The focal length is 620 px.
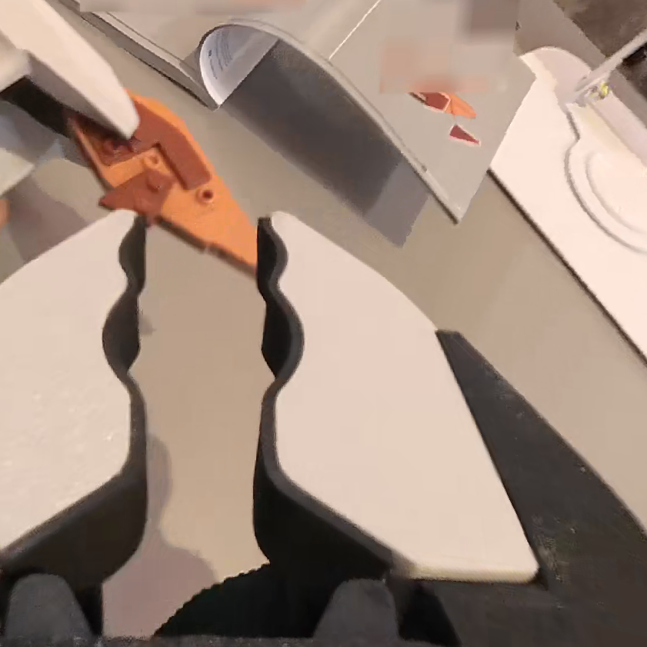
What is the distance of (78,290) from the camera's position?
3.75 inches

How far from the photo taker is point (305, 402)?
0.084 metres

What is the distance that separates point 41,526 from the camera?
6.4 centimetres

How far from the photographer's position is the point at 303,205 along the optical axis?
11.87 inches

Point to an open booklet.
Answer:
(305, 34)

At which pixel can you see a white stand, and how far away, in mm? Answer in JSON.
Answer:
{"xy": [641, 241], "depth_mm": 404}

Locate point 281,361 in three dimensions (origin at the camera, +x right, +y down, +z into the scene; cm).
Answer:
(-0.8, 0.6, 10.4)

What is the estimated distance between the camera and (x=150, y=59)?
28.4 cm

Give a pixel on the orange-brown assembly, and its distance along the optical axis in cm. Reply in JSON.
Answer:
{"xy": [168, 168], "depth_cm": 16.3}

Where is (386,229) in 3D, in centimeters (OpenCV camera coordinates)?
(2.7, -5.0, 32.2)

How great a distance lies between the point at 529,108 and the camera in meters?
0.421

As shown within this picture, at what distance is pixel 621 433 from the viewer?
1.126 feet

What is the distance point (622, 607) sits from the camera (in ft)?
0.232
